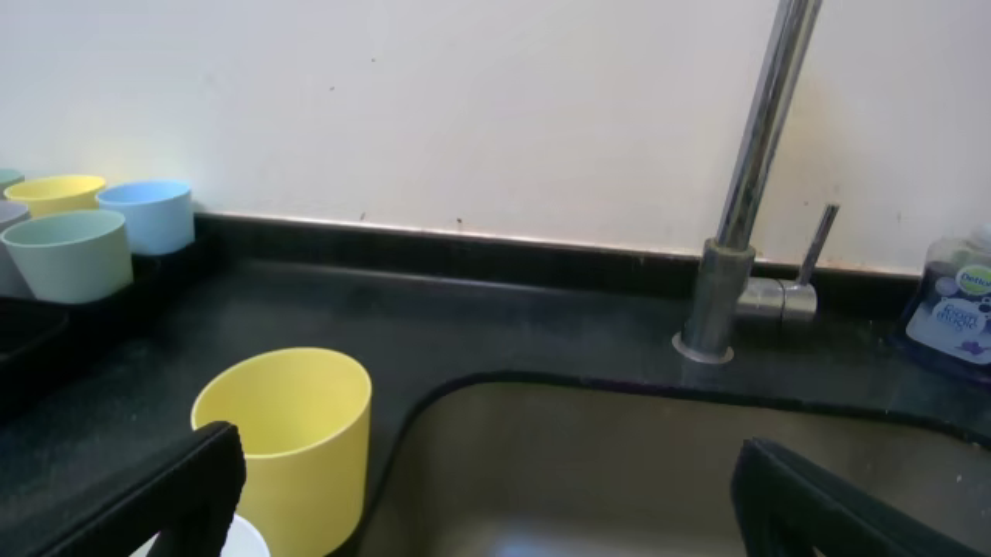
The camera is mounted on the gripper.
fingertip-to-faucet at pixel column 734, row 294 lateral offset (m): right 0.172
distance, fingertips to the yellow cup at pixel column 294, row 395 (m): 0.195
forward gap from the fingertips along the gripper's axis to the faucet at pixel column 734, row 294 (m): 0.252
